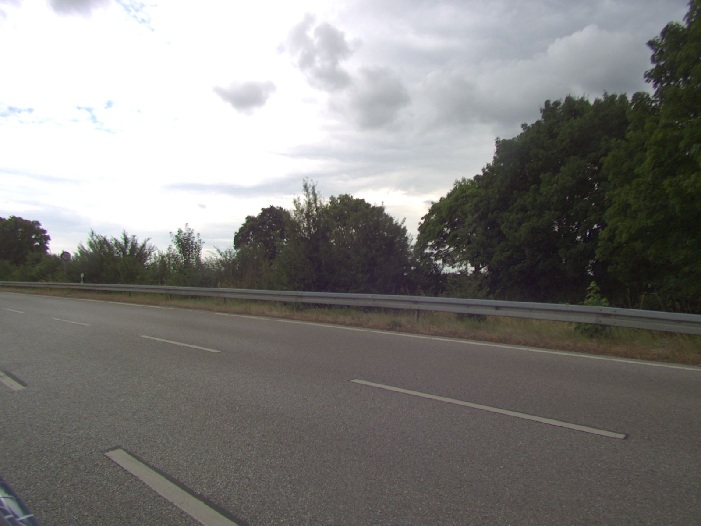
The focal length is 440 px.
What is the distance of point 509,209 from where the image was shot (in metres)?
21.6

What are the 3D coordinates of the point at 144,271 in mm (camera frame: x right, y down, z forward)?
(-13524, 569, 28259)

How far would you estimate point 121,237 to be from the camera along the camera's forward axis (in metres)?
29.6

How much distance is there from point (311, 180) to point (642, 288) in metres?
14.8

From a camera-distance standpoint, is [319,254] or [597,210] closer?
[319,254]

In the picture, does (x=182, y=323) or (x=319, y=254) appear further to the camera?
(x=319, y=254)

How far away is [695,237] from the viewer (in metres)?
11.3

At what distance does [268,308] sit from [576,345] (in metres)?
9.00

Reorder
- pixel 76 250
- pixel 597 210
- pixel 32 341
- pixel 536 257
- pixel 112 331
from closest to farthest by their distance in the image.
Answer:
1. pixel 32 341
2. pixel 112 331
3. pixel 597 210
4. pixel 536 257
5. pixel 76 250

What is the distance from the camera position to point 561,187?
18.9m

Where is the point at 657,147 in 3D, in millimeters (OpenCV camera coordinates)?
(7737, -2834, 11294)

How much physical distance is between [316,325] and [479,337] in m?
4.09

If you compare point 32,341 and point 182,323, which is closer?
point 32,341

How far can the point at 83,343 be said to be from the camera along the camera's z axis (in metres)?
8.72

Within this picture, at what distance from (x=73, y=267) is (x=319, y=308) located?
73.5ft

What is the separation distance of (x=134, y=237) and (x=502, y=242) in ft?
73.9

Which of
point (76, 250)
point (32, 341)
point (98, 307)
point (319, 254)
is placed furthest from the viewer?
point (76, 250)

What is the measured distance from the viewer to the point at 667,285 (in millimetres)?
18834

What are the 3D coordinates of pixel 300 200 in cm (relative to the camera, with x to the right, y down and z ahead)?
(-182, -220, 1576)

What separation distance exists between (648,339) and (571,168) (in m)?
13.6

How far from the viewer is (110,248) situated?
28440mm

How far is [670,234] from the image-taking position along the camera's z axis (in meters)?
12.9

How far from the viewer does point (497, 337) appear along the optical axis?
8.54m
